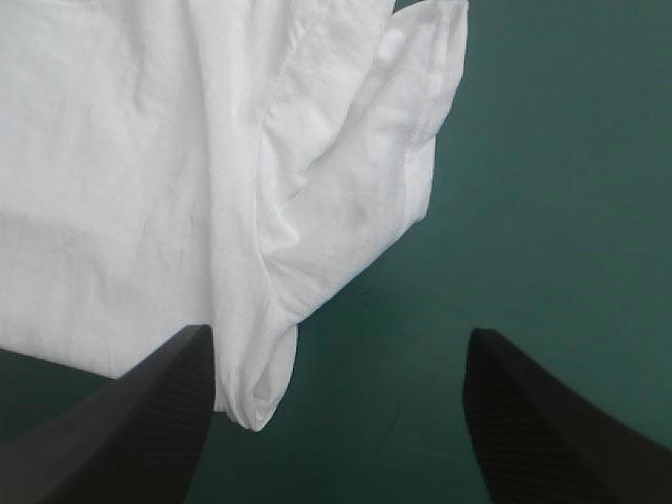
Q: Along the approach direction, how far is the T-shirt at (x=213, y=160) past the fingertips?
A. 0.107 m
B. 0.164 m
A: B
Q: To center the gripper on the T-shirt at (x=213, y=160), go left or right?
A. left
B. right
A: A
